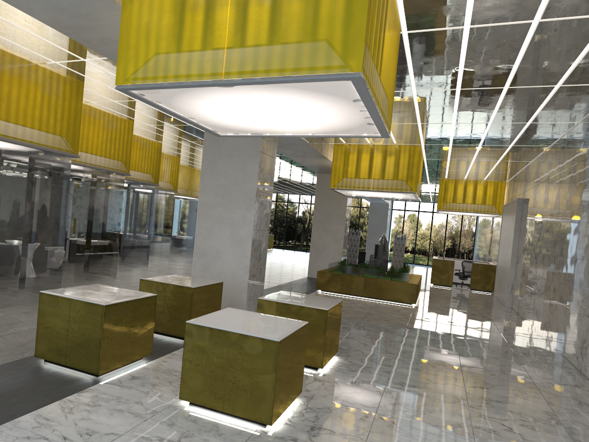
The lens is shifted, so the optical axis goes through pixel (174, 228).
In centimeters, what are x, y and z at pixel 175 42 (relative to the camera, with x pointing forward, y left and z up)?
(603, -1, 228)

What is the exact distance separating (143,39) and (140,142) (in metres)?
15.5

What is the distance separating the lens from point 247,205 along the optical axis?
12564 millimetres

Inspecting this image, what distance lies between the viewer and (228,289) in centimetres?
1276

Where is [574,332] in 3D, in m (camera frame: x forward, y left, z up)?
(11.26, -9.15, -2.38)

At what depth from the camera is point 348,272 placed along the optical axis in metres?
19.5

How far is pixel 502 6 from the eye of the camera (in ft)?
22.6

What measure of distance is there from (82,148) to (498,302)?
63.6 feet

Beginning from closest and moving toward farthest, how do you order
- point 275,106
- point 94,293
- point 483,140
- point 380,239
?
1. point 275,106
2. point 94,293
3. point 483,140
4. point 380,239

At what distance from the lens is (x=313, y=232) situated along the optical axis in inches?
998

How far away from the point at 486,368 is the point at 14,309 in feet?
33.9

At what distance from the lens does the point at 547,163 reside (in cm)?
1618

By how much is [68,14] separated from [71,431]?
5738 mm

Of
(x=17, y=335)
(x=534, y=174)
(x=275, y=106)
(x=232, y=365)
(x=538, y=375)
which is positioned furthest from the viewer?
(x=534, y=174)

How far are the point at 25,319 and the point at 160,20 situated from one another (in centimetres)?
716

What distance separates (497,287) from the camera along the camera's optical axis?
77.9 ft

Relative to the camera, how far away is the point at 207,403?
6.38 meters

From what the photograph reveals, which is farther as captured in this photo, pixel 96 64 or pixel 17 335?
pixel 96 64

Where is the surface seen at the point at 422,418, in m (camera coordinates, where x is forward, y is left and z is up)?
(6.95, -3.49, -2.69)

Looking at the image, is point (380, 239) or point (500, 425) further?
point (380, 239)

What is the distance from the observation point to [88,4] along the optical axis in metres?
6.86

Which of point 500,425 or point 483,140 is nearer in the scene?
point 500,425

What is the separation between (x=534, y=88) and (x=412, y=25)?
15.1 feet
